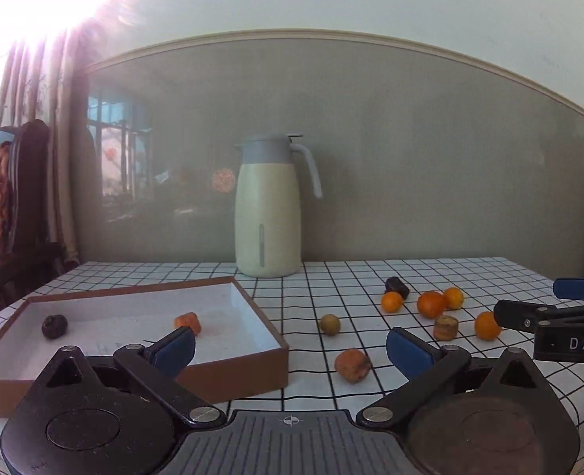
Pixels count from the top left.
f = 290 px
Taking depth into account, pixel (141, 178) and pixel (184, 323) are 48.0 centimetres apart.
Taking depth into account, pixel (463, 45) and pixel (281, 351) are 90.8 centimetres apart.
Taking depth into account, pixel (281, 258) and pixel (474, 91) are 68.7 centimetres apart.
From the lens, pixel (474, 91) is about 62.6 centimetres away.
